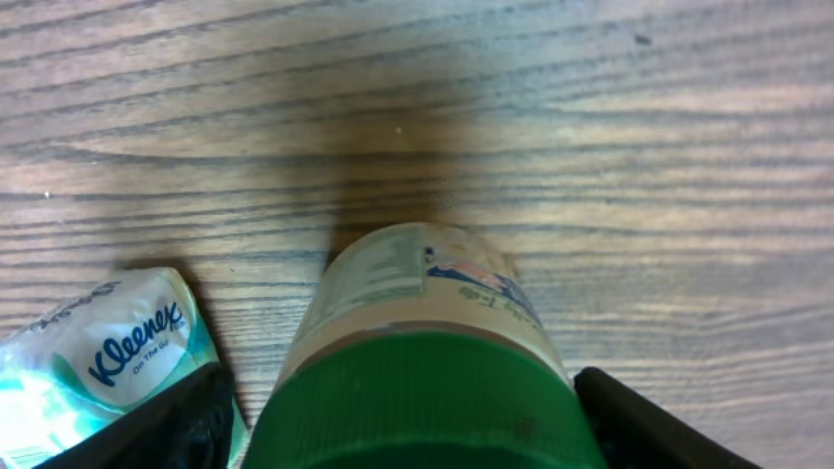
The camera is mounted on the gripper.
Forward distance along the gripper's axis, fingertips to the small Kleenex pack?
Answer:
Along the gripper's pointing direction, the small Kleenex pack lies ahead of the fingertips by 0.5 in.
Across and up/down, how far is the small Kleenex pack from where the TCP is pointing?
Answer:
Relative to where the gripper currently aims, the small Kleenex pack lies 2.9 in left and 0.1 in up.
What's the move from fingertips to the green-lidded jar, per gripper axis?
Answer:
For the tool tip to get to the green-lidded jar, move it 0.1 in right, 1.0 in up and 1.0 in back.
